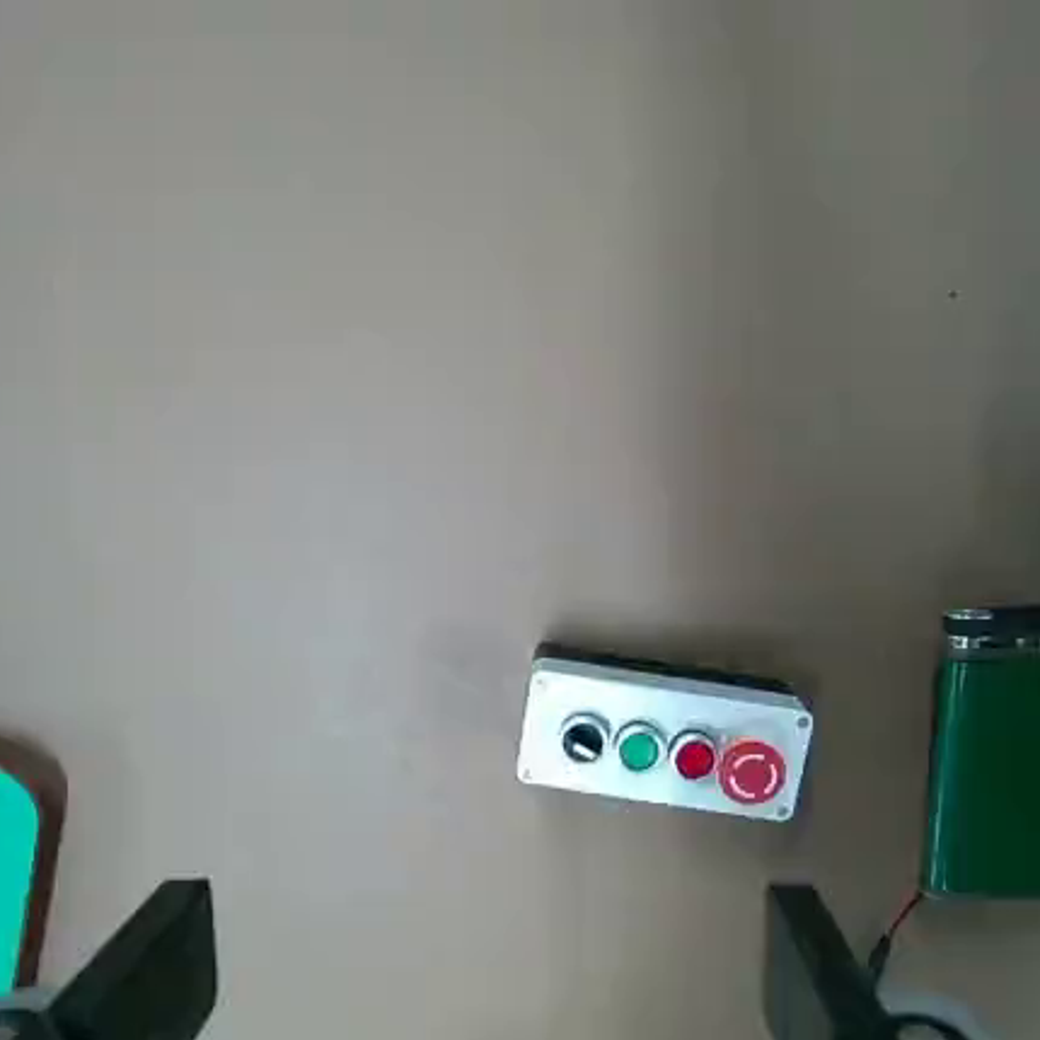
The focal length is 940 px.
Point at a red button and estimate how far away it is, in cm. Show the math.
Position in the image: (753, 767)
Edges: (719, 772), (784, 772)
Size in pixels = 784 - 719 = 65 px
True size ~ 3.8 cm
Distance = focal length * true size / size in pixels = 940 * 3.8 / 65 = 55.0 cm
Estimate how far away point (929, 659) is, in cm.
61.9
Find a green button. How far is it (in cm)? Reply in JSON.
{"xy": [642, 750], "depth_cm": 55.1}
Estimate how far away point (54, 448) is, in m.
0.595
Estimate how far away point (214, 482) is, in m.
0.599
